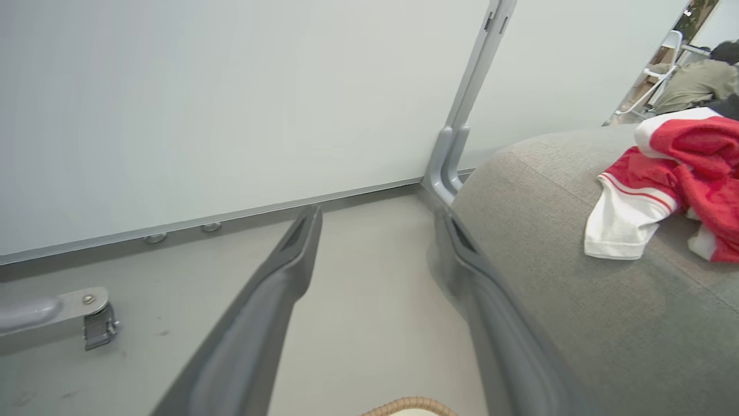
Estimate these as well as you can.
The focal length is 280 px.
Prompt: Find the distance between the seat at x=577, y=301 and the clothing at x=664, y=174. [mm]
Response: 189 mm

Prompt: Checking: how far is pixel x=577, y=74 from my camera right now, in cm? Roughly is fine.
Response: 90 cm

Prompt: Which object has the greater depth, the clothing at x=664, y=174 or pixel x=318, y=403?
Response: pixel x=318, y=403

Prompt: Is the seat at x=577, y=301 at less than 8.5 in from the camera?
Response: nope

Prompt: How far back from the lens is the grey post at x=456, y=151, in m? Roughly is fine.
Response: 0.81 m

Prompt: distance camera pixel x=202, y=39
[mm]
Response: 367 mm

